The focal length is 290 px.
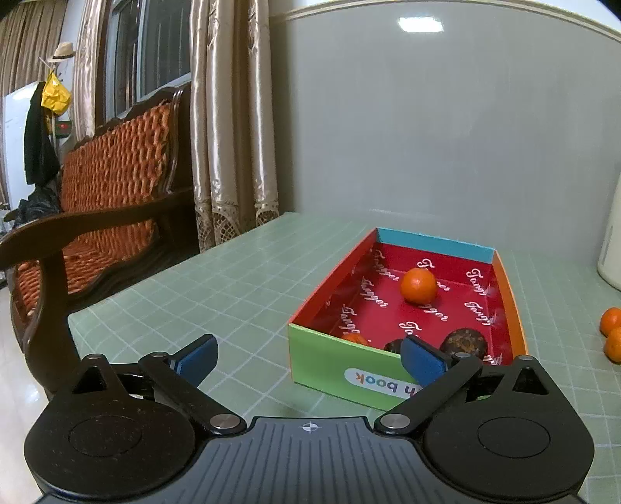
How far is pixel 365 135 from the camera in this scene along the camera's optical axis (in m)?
0.58

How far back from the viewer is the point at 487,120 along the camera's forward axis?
0.43 meters

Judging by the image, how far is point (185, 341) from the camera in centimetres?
25.4

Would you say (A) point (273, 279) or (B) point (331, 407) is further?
(A) point (273, 279)

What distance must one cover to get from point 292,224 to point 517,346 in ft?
1.59

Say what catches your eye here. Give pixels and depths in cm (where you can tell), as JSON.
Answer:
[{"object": "colourful box", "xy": [330, 364], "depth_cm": 18.3}, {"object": "orange cushion", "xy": [109, 185], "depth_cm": 90.3}, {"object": "small orange", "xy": [355, 339]}]

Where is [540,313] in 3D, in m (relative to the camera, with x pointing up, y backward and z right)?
(-0.058, -0.272, 0.285)

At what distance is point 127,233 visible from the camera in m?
0.81

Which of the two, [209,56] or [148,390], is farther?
[209,56]

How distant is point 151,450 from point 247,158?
698 mm

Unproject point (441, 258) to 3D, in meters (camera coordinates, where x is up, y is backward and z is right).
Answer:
(0.011, -0.347, 0.169)

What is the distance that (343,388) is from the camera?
0.617 ft

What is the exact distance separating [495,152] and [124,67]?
2.03m

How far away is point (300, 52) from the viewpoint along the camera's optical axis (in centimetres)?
56.8

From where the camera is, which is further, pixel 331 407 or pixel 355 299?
pixel 355 299

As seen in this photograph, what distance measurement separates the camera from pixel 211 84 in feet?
1.77

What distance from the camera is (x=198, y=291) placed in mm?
342

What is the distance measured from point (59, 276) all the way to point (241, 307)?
1.576 ft
